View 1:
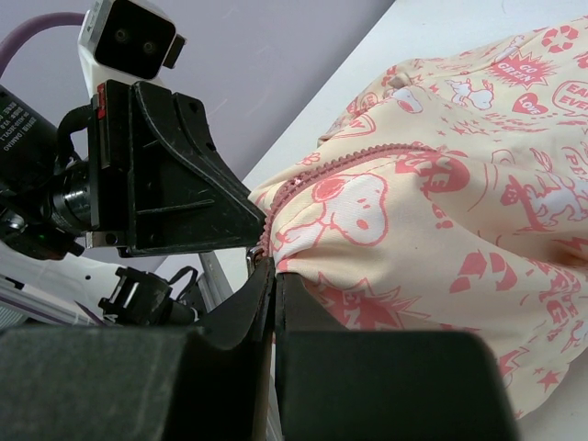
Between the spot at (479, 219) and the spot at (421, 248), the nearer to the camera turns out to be the spot at (421, 248).
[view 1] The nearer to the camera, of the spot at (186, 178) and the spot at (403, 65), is the spot at (186, 178).
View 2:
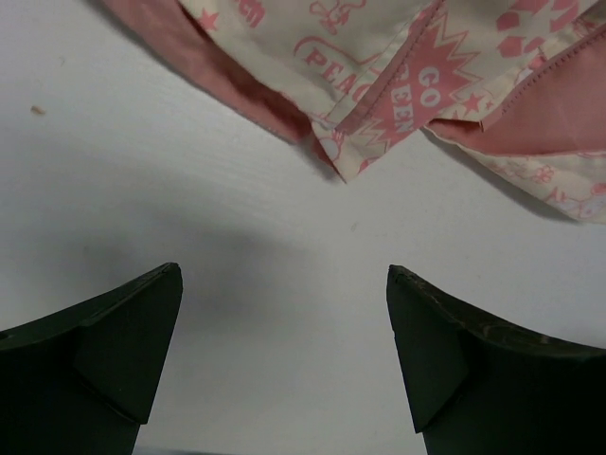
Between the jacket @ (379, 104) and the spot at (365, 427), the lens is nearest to the jacket @ (379, 104).
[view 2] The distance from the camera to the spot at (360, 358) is 294 millimeters.
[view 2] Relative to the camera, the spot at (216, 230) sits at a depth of 236 millimeters.
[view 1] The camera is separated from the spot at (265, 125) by 823 millimeters.
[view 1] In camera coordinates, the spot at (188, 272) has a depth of 716 millimeters.
